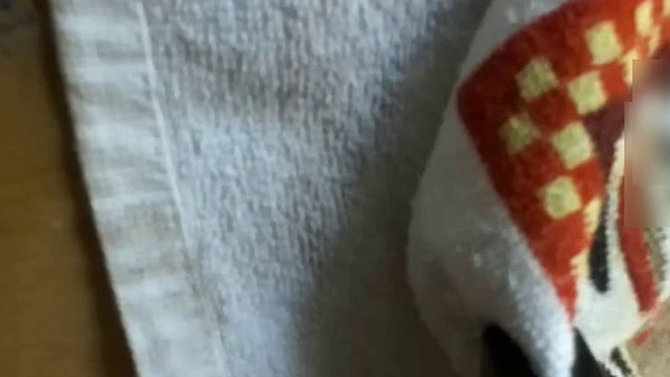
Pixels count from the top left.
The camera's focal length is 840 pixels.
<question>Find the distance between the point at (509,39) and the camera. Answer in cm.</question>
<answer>15 cm</answer>
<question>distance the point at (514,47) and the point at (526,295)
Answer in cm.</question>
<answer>5 cm</answer>
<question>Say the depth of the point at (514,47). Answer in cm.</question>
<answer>15 cm</answer>
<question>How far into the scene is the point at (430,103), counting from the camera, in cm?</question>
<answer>17 cm</answer>
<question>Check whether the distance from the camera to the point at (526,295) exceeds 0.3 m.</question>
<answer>No</answer>
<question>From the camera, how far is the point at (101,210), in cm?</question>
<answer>16 cm</answer>
